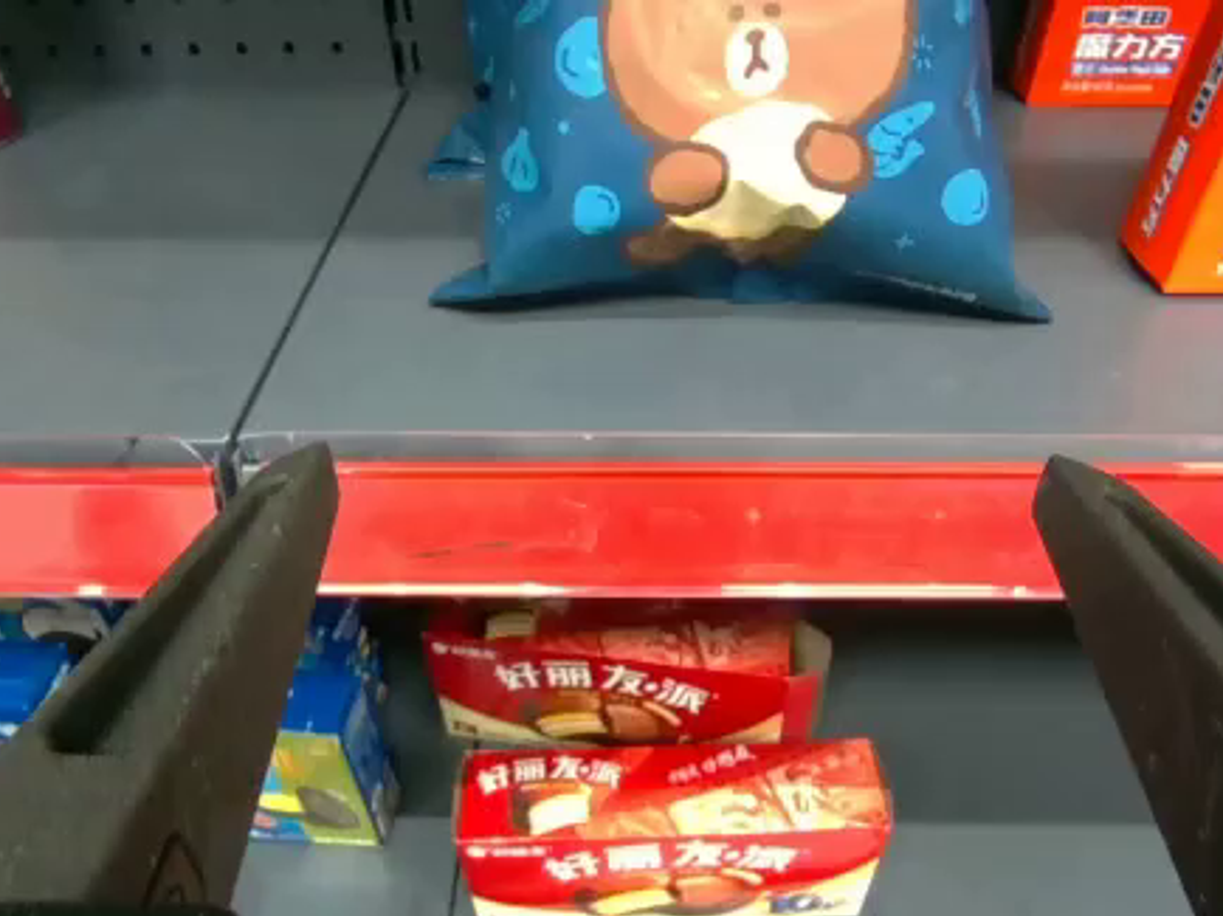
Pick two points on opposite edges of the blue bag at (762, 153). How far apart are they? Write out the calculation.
Real span: about 15.5 cm
Opposite edges: (487, 147), (1002, 160)
Apparent span = sqrt((1002 - 487)^2 + (160 - 147)^2) = 515 px
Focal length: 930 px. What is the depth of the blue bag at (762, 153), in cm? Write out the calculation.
Distance = focal length * real span / apparent span = 930 * 15.5 / 515 = 28.0 cm
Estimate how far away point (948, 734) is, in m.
0.628
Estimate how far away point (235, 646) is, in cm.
9.0
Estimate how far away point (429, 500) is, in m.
0.257
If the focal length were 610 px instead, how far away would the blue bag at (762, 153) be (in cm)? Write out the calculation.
Distance = focal length * real span / apparent span = 610 * 15.5 / 515 = 18.4 cm
